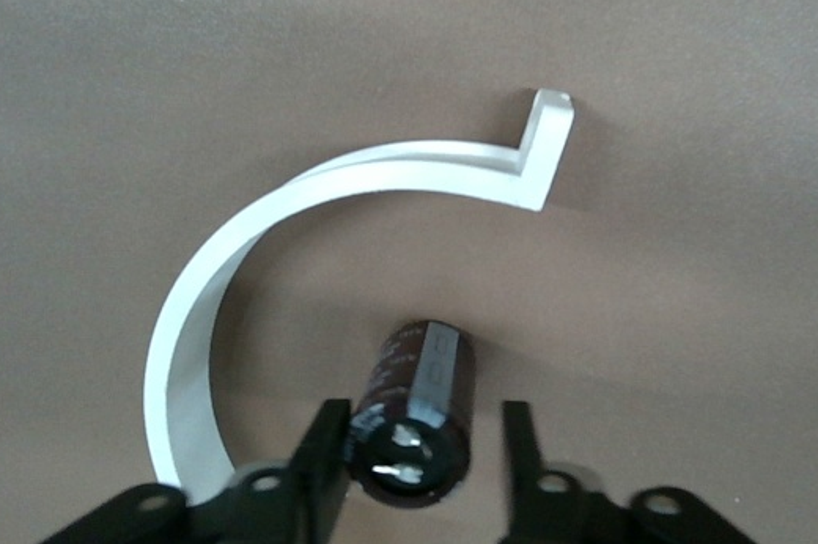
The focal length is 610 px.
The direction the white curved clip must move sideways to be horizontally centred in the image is right.
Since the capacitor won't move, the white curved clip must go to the right in the image to meet it.
